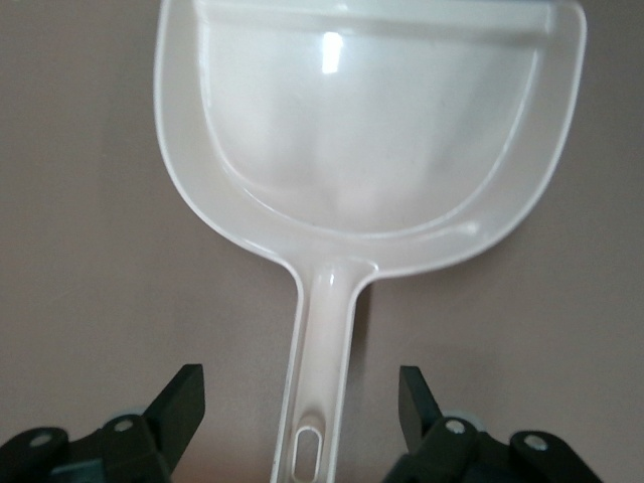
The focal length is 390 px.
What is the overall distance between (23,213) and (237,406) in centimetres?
21.1

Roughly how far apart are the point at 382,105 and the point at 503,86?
73mm

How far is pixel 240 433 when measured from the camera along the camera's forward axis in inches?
11.32

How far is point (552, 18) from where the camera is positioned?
226mm

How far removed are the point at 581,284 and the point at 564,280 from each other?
11 mm

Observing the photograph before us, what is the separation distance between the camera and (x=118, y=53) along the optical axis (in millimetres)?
262

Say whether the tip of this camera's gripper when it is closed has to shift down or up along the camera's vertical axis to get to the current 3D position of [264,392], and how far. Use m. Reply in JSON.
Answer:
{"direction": "down", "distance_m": 0.044}

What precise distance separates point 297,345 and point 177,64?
0.594 ft

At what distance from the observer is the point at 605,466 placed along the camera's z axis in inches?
10.32

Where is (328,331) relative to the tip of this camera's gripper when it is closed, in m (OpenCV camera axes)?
(0.012, -0.017, 0.041)

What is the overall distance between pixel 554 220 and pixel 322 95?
0.551 ft

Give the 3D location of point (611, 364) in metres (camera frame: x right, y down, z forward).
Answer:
(0.188, 0.078, 0.253)

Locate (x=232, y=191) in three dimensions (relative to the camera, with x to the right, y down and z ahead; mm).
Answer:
(-60, -35, 253)

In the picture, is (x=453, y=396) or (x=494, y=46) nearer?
(x=494, y=46)

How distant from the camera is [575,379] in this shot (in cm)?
25.7

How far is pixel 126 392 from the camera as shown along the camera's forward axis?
0.29m

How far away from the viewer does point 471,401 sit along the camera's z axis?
266mm

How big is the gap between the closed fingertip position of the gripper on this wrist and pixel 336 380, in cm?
4.2

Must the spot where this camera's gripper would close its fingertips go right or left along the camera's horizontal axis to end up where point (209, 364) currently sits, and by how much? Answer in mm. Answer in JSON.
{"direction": "left", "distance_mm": 74}

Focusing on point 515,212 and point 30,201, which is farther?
point 30,201

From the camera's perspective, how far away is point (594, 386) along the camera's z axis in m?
0.26

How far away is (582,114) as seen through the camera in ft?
0.78

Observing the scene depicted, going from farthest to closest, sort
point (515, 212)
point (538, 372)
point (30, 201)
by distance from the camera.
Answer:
point (30, 201)
point (538, 372)
point (515, 212)

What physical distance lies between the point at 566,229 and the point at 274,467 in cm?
22.1

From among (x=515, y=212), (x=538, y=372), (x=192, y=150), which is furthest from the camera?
(x=538, y=372)

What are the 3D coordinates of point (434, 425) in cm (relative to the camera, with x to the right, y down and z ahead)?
(3.2, 5.2, 11.2)

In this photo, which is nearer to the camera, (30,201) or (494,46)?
(494,46)
